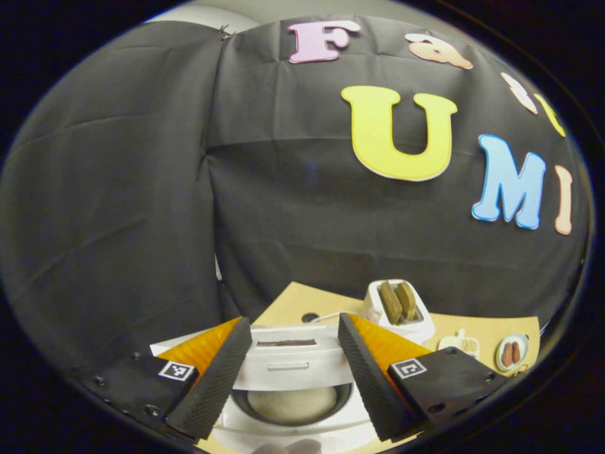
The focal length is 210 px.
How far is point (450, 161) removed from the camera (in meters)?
0.442

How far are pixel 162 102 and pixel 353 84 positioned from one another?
0.634m

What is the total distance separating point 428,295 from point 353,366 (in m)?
0.714

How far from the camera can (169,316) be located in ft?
2.007

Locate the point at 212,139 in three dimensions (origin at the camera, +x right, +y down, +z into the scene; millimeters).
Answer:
(-341, -384, 654)

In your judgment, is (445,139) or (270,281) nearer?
(445,139)

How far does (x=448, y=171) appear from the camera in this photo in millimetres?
457

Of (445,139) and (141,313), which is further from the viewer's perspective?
(141,313)

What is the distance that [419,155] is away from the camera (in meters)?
0.473

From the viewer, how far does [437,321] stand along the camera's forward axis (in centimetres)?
50.4

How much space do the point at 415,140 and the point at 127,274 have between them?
1.012m

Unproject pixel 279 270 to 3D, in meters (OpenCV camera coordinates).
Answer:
(-0.090, 0.196, 0.773)

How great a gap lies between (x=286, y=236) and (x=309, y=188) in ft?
0.692

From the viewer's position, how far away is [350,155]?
0.545m

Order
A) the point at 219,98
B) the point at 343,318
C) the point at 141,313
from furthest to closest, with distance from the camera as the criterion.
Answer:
the point at 219,98 → the point at 141,313 → the point at 343,318

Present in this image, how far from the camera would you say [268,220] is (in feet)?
2.312

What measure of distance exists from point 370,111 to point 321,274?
63.9 cm

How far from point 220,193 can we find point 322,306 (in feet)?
1.983

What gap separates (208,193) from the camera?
2.399 feet

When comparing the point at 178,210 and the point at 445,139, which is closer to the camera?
the point at 445,139

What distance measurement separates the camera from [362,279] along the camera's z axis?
2.215ft

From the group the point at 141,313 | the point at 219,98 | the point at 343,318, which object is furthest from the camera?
the point at 219,98

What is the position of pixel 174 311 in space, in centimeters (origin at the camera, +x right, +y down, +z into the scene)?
(-51.9, 39.6, 63.7)
